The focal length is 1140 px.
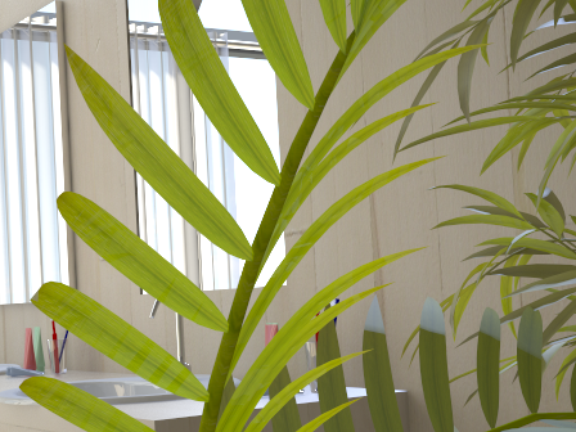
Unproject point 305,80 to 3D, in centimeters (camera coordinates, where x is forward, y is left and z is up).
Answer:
(39, -1, 5)

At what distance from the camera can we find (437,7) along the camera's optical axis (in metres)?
2.03

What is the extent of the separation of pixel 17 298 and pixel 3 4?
0.96 metres

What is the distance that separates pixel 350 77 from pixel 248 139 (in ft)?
6.11

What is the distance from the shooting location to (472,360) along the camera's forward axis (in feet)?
6.44

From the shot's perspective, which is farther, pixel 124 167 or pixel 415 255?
pixel 124 167

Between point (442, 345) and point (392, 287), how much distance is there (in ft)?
4.77

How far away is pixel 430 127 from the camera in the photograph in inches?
80.6

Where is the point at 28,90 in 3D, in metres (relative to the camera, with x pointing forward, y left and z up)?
(3.45, 0.79, 0.38)

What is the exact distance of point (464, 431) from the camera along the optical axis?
198 cm

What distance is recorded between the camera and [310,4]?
2.33 metres

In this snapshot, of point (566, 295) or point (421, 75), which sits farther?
point (421, 75)

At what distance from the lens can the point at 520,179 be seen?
1876 millimetres

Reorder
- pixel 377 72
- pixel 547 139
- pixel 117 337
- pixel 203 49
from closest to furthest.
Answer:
pixel 203 49 → pixel 117 337 → pixel 547 139 → pixel 377 72

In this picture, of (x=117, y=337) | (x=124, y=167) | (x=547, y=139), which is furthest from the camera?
(x=124, y=167)

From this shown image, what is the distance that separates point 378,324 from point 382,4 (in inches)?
12.4

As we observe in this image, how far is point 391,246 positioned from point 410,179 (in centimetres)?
13

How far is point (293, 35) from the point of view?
374mm

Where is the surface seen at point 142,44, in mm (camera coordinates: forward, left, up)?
(2918, 375, 440)

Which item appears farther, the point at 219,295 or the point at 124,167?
the point at 124,167

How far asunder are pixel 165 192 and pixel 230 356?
0.30 feet

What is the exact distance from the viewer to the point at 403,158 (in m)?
2.11

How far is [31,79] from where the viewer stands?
3.43m
